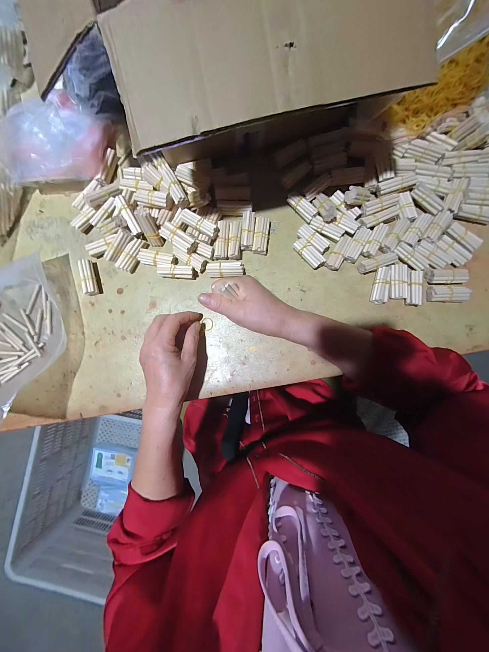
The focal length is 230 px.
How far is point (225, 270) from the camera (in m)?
0.350
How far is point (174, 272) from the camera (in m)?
0.352
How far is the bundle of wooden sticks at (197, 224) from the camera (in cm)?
34.9
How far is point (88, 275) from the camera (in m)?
0.360
